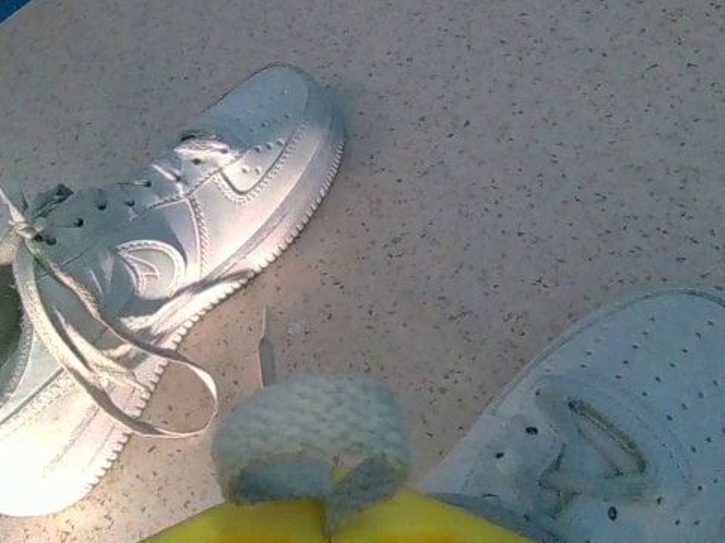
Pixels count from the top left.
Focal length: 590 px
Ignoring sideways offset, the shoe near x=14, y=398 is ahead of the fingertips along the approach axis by 12.0 centimeters.
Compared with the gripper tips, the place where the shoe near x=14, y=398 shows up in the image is higher.
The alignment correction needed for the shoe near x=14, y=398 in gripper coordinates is 12.5 centimeters left and 7.3 centimeters down.
